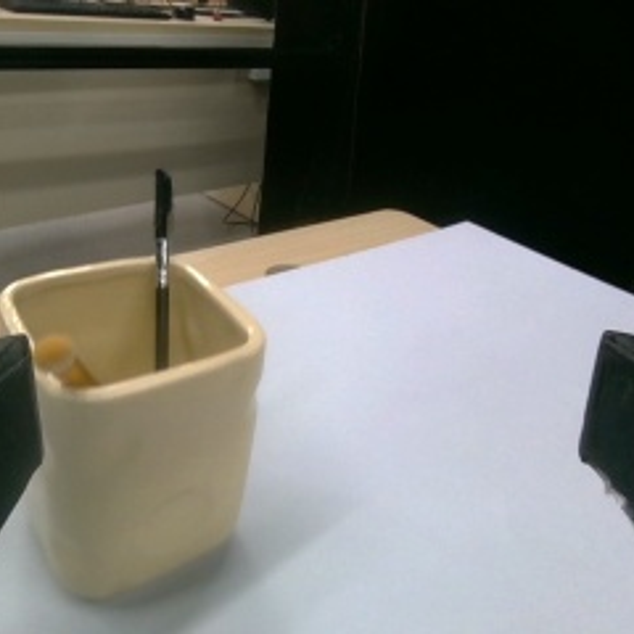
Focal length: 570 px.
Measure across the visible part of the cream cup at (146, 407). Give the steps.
True span: about 13.3 cm
Opposite edges: (120, 259), (175, 571)
Span in the image = sqrt((175 - 120)^2 + (571 - 259)^2) = 317 px
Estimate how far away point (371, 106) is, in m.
1.407
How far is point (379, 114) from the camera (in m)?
1.391
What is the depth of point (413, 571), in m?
0.258
